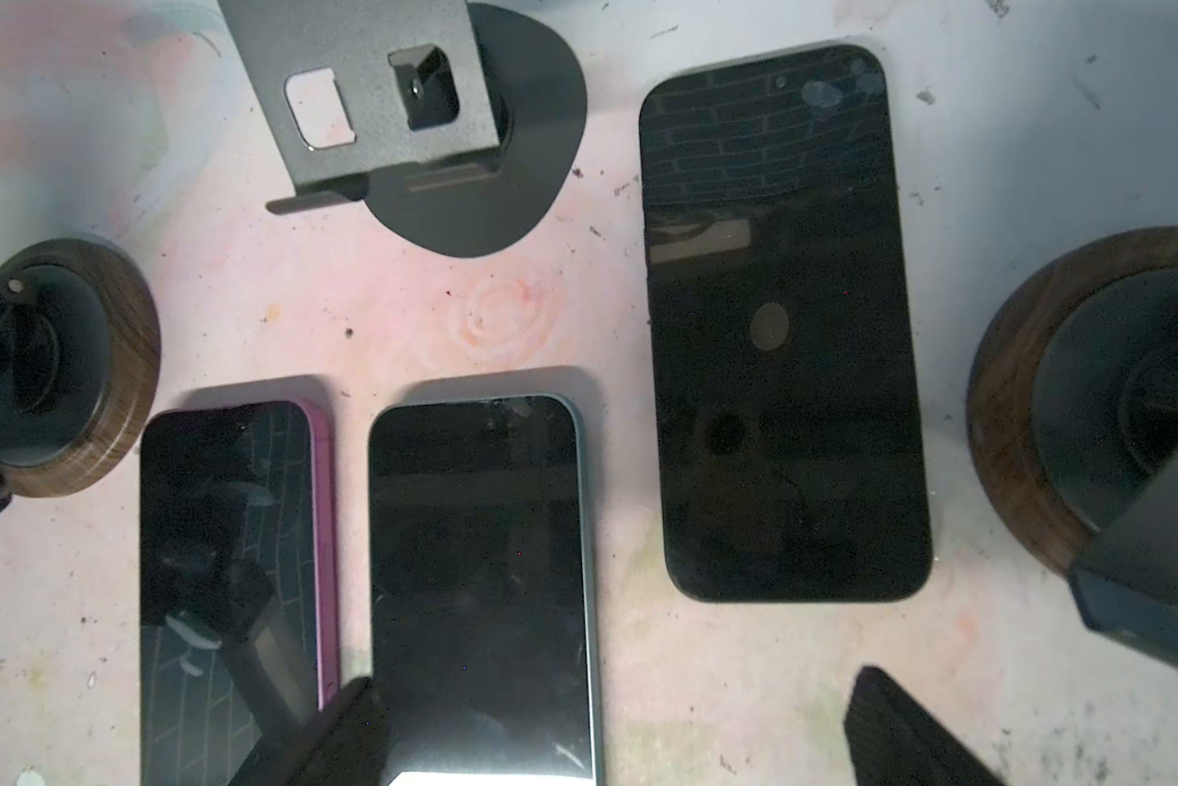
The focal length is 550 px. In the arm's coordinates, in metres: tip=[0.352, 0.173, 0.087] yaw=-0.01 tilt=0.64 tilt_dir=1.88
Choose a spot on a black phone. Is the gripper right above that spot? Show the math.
Black phone: pixel (788, 322)
Where the gripper would land: (658, 597)
Error right in the picture ~ 0.040 m
Error up in the picture ~ 0.075 m
Picture right, in the arm's axes = (cos(yaw), sin(yaw)) = (cos(-0.01), sin(-0.01)) = (1.000, -0.010)
Picture up, in the arm's axes = (-sin(yaw), cos(yaw)) = (0.010, 1.000)
Move = error right * picture right + error up * picture up = 0.040 * (1.000, -0.010) + 0.075 * (0.010, 1.000) = (0.041, 0.075) m
New position = tip + move = (0.352, 0.173) + (0.041, 0.075) = (0.393, 0.248) m
Length of the move = sqrt(0.041**2 + 0.075**2) = 0.085 m
Lined up (within 0.02 m)? 0.085 >= 0.02, so no
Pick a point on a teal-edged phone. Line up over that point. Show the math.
Teal-edged phone: pixel (481, 594)
Where the gripper would land: (658, 597)
Error right in the picture ~ -0.052 m
Error up in the picture ~ 0.000 m
Picture right, in the arm's axes = (cos(yaw), sin(yaw)) = (cos(-0.01), sin(-0.01)) = (1.000, -0.010)
Picture up, in the arm's axes = (-sin(yaw), cos(yaw)) = (0.010, 1.000)
Move = error right * picture right + error up * picture up = -0.052 * (1.000, -0.010) + 0.000 * (0.010, 1.000) = (-0.052, 0.001) m
New position = tip + move = (0.352, 0.173) + (-0.052, 0.001) = (0.300, 0.174) m
Length of the move = sqrt((-0.052)**2 + 0.001**2) = 0.052 m
Lined up before the move (within 0.02 m)? 0.052 >= 0.02, so no
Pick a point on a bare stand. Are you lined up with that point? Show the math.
Bare stand: pixel (363, 42)
Where the gripper would land: (658, 597)
Error right in the picture ~ -0.058 m
Error up in the picture ~ 0.130 m
Picture right, in the arm's axes = (cos(yaw), sin(yaw)) = (cos(-0.01), sin(-0.01)) = (1.000, -0.010)
Picture up, in the arm's axes = (-sin(yaw), cos(yaw)) = (0.010, 1.000)
Move = error right * picture right + error up * picture up = -0.058 * (1.000, -0.010) + 0.130 * (0.010, 1.000) = (-0.057, 0.131) m
New position = tip + move = (0.352, 0.173) + (-0.057, 0.131) = (0.295, 0.304) m
Length of the move = sqrt((-0.057)**2 + 0.131**2) = 0.143 m
Lined up (within 0.02 m)? 0.143 >= 0.02, so no
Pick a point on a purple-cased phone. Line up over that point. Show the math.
Purple-cased phone: pixel (236, 594)
Where the gripper would land: (658, 597)
Error right in the picture ~ -0.139 m
Error up in the picture ~ -0.002 m
Picture right, in the arm's axes = (cos(yaw), sin(yaw)) = (cos(-0.01), sin(-0.01)) = (1.000, -0.010)
Picture up, in the arm's axes = (-sin(yaw), cos(yaw)) = (0.010, 1.000)
Move = error right * picture right + error up * picture up = -0.139 * (1.000, -0.010) + (-0.002) * (0.010, 1.000) = (-0.139, -0.001) m
New position = tip + move = (0.352, 0.173) + (-0.139, -0.001) = (0.213, 0.172) m
Length of the move = sqrt((-0.139)**2 + (-0.001)**2) = 0.139 m
Lined up before the move (within 0.02 m)? 0.139 >= 0.02, so no
